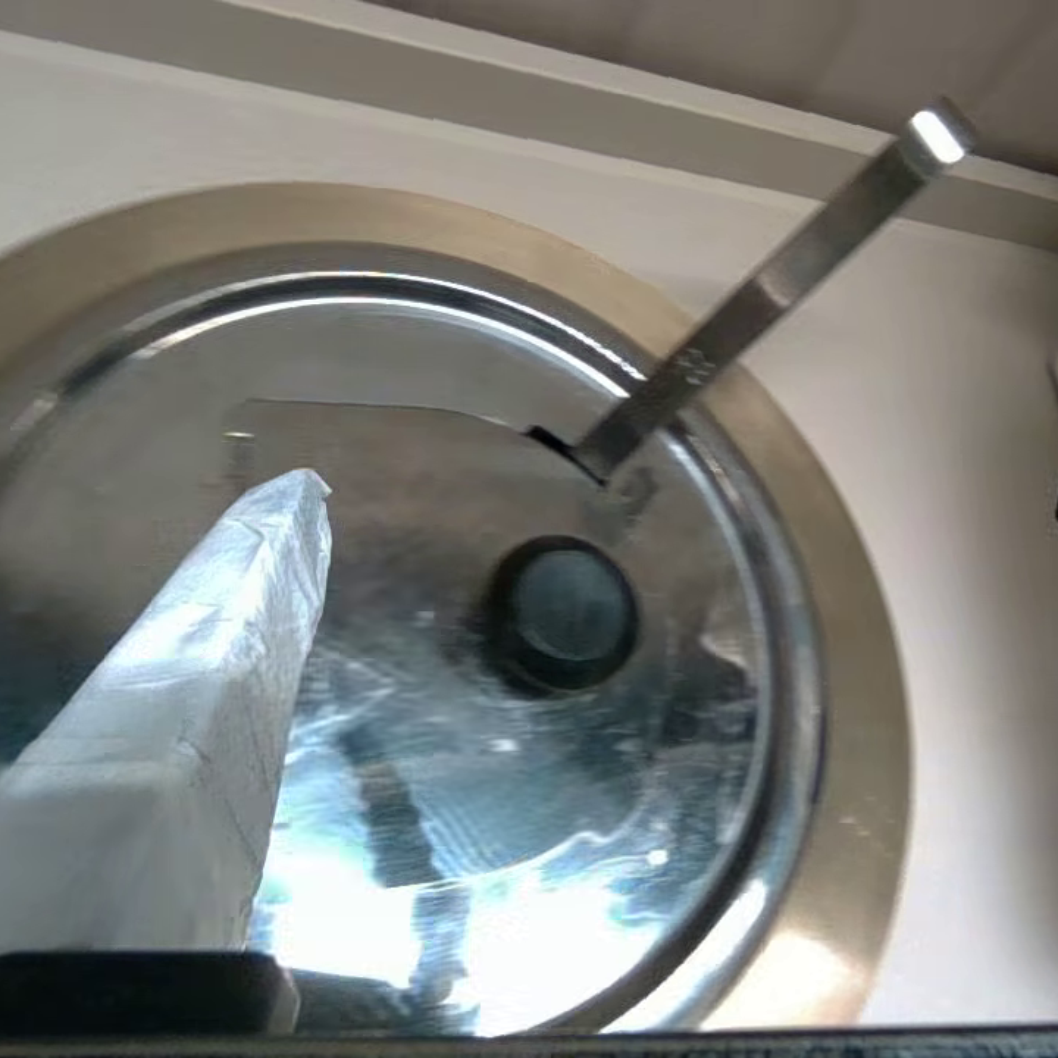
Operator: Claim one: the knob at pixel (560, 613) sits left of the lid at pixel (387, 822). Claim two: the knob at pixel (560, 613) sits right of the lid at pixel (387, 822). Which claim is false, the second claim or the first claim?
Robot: the first claim
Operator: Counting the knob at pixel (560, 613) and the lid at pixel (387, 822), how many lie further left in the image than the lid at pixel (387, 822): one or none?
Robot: none
